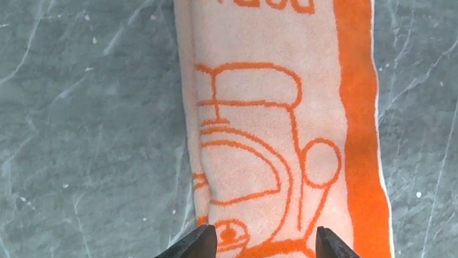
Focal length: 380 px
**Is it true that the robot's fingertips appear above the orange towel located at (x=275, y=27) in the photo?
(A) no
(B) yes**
(A)

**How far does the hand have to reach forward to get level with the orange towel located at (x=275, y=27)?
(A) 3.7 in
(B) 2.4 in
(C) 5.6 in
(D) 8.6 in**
(D)

